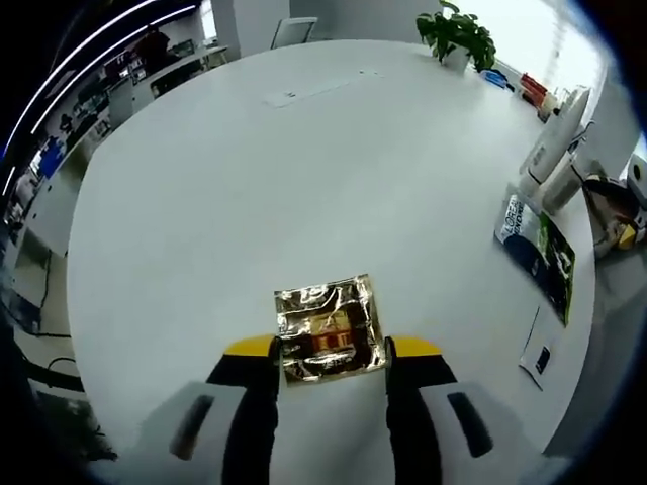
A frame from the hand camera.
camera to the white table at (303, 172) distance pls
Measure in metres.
~0.193 m

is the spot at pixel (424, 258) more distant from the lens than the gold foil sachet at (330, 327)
Yes

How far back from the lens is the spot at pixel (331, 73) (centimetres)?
~35.5 cm

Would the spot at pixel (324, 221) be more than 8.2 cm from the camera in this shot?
Yes

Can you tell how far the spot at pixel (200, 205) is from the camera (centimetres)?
~17.6 cm

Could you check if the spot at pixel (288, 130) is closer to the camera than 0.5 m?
Yes

